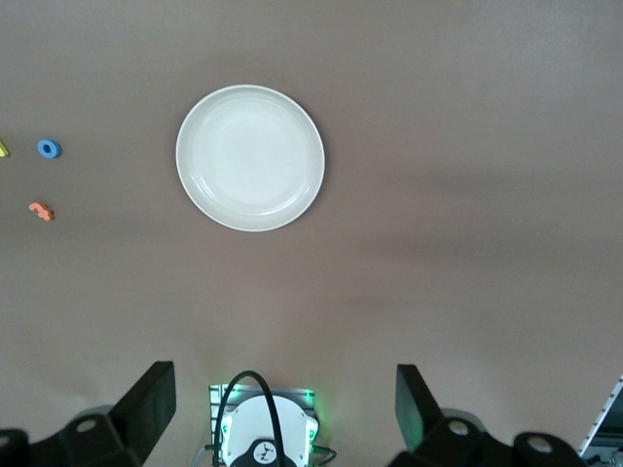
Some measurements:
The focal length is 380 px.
How far do the fingertips need to slide left or right to match up with the beige plate at x=250, y=158? A rough figure will do. Use a full sentence.
Laterally, the beige plate at x=250, y=158 lies away from the gripper tips by 3 inches left.
Measured only along the gripper's pointing direction, how far away from the fingertips is the beige plate at x=250, y=158? A rough figure will do. Use a full sentence.
Depth-wise, along the approach, the beige plate at x=250, y=158 lies in front of the fingers by 15 inches.
I'm the arm. In my wrist camera, how far is the beige plate at x=250, y=158 above or below where I'm pointing? A rough figure will do. Use a full sentence.
The gripper's vertical error to the beige plate at x=250, y=158, expressed in its own frame, is 5 inches up.
